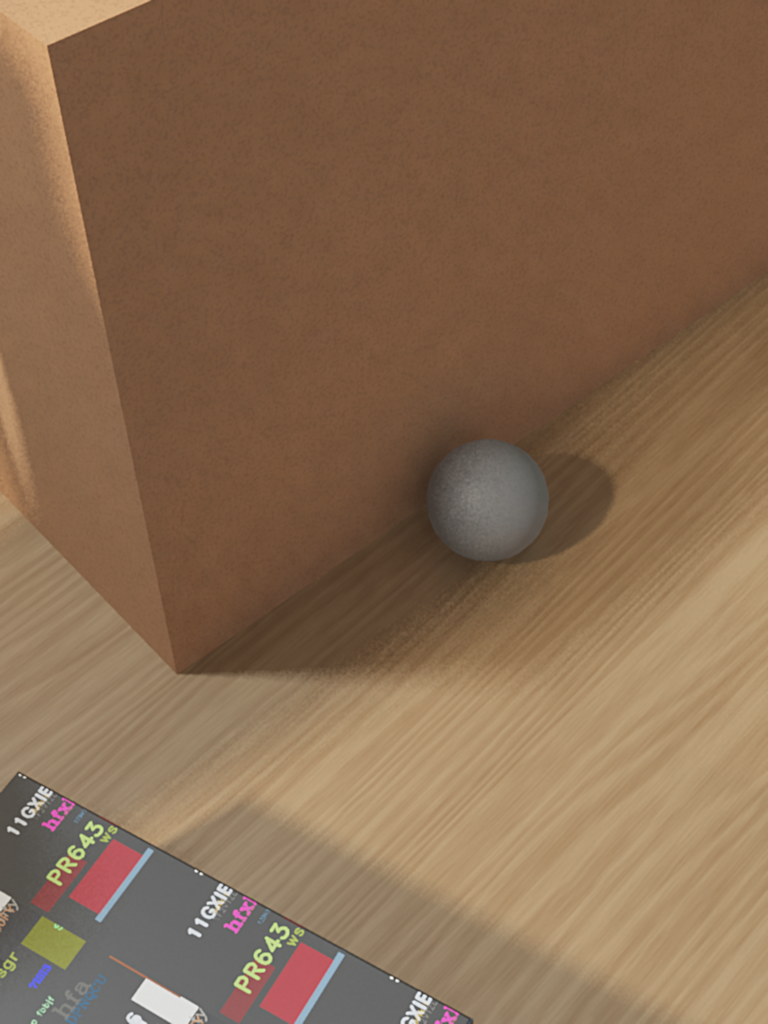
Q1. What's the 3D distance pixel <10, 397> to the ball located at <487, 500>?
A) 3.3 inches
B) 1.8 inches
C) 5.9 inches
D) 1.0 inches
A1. C)

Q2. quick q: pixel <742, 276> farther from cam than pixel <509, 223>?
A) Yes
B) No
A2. A)

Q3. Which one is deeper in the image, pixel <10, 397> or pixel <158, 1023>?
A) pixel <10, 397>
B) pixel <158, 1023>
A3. A)

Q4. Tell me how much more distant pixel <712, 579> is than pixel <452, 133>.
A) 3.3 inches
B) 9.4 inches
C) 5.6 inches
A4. A)

